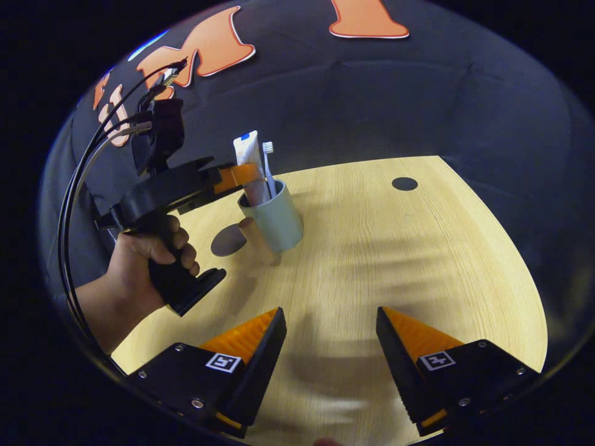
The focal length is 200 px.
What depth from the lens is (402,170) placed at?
0.385 metres

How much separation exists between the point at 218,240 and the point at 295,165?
0.287m

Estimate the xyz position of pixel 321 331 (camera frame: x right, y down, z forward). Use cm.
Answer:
(2.2, 13.2, 18.4)

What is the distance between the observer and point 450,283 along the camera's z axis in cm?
16.7

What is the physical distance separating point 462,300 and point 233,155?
579mm

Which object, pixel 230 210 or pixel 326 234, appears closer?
pixel 326 234

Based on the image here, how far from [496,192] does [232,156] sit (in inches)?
28.65

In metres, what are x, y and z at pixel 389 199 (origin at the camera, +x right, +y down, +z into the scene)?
(0.158, -0.047, 0.315)

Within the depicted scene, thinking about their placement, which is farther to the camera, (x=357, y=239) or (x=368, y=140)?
(x=368, y=140)

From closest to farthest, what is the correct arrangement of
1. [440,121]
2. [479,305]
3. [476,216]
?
[479,305] < [476,216] < [440,121]

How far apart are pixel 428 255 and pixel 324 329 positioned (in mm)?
163

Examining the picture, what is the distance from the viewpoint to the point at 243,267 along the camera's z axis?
0.300 metres

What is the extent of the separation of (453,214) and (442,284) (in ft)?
0.462

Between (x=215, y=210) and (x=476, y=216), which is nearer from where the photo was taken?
(x=476, y=216)

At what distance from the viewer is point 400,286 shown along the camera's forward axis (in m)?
0.193

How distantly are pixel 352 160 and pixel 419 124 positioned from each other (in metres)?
0.202

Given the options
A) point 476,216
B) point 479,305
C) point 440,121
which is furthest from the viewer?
point 440,121

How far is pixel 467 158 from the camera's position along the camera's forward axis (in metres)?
0.347

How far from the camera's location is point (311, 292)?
0.228m

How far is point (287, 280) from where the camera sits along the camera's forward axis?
25.5 centimetres

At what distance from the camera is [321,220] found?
328 millimetres

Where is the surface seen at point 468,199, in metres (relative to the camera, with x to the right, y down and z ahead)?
(0.295, -0.051, 0.249)

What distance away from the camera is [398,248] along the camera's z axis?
0.233 meters
